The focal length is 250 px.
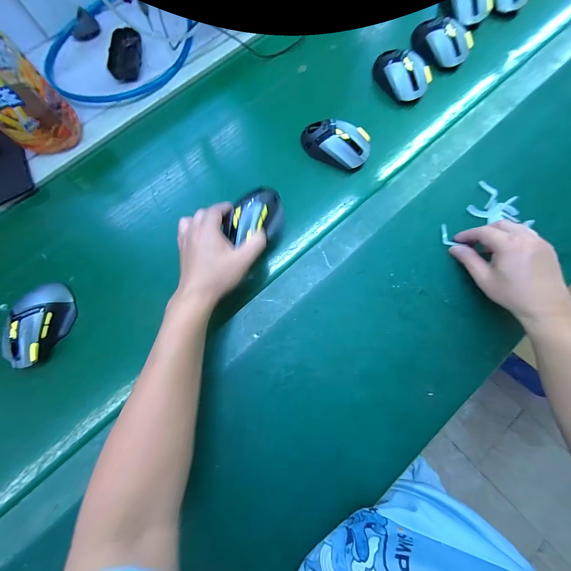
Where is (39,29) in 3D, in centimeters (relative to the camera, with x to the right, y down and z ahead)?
(-47.7, -49.7, 48.7)

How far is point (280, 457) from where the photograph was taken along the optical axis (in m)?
0.33

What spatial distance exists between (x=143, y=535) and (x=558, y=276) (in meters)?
0.51

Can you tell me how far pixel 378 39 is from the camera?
1.630ft

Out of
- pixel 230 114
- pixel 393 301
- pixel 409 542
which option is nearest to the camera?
pixel 409 542

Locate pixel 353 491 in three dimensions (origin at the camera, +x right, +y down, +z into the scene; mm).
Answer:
(86, 261, 319)

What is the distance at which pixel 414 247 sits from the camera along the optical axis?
15.06 inches

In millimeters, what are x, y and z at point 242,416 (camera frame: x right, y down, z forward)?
(-57, 173, 331)

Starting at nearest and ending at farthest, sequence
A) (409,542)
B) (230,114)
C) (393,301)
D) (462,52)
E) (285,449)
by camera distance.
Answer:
(409,542) < (285,449) < (393,301) < (462,52) < (230,114)

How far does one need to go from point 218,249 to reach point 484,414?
1137 millimetres

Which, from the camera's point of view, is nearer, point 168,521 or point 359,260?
point 168,521

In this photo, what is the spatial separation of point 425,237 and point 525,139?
0.921 feet

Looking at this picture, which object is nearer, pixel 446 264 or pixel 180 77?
pixel 446 264

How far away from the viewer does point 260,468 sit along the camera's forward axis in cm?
32.1

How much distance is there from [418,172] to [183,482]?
1.770ft

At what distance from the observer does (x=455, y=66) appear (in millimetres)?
470

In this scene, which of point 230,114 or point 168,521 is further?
point 230,114

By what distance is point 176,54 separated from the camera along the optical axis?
474 mm

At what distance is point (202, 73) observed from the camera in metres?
0.48

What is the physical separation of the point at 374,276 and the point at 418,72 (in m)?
0.38

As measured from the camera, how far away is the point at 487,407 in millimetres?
913

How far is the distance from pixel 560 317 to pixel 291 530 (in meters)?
0.40

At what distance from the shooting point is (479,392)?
93.7 cm
